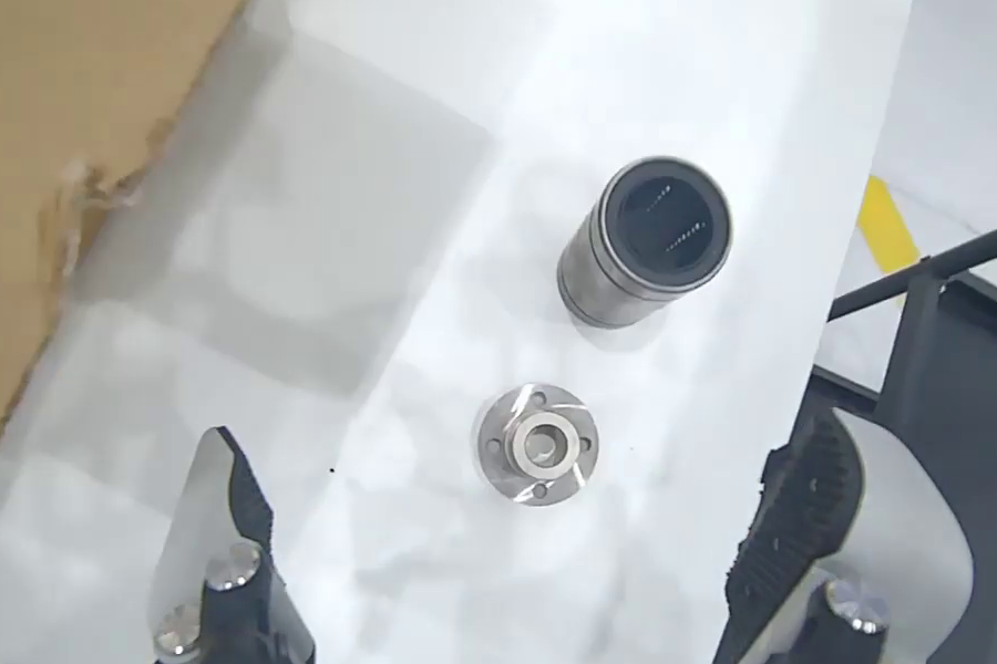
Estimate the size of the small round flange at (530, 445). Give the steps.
Actual span ≈ 5.8 cm
Edge pixels: (474, 445), (598, 445)
Span in the image = 598 − 474 = 124 px
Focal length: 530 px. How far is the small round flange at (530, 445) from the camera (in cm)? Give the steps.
Depth = focal length × actual span / span in the image = 530 × 5.8 / 124 = 24.8 cm
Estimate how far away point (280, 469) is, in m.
0.236
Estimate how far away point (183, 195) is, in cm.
23.7
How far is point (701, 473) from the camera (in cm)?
26.1
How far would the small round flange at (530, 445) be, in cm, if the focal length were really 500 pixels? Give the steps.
Depth = focal length × actual span / span in the image = 500 × 5.8 / 124 = 23.4 cm
